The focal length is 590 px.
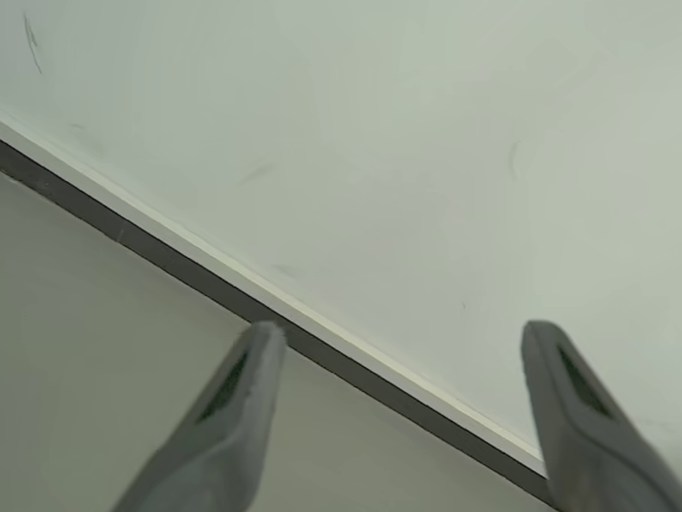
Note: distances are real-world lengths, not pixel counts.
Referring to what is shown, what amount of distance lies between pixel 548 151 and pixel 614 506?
53.8 centimetres

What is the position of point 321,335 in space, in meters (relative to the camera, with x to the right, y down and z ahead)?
(-0.023, 0.100, 0.736)

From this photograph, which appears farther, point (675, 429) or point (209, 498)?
point (675, 429)

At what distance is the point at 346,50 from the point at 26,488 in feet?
1.581

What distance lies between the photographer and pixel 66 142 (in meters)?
0.696

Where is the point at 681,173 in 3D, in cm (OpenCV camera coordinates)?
(32.6, -8.0, 53.7)

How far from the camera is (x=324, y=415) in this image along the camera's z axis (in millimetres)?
720

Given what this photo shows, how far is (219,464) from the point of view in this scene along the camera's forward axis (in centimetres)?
7.6

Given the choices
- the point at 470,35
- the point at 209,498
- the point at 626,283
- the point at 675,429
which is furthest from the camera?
the point at 675,429

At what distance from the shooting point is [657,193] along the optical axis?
1.812ft

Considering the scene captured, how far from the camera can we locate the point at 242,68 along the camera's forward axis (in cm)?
60.0

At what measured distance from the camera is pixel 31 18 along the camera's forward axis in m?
0.628

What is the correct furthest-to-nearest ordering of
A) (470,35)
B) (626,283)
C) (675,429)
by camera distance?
(675,429) → (626,283) → (470,35)

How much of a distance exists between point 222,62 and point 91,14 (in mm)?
140

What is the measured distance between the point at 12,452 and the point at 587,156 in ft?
1.934

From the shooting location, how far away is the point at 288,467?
2.106 ft

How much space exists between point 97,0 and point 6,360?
1.182 feet

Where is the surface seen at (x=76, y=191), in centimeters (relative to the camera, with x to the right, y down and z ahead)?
(-31.1, -7.5, 71.8)

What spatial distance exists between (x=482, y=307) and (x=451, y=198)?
0.470 feet

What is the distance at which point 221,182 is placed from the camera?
2.209 feet

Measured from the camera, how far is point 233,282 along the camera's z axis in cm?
72.9

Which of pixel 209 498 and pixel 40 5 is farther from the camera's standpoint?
pixel 40 5
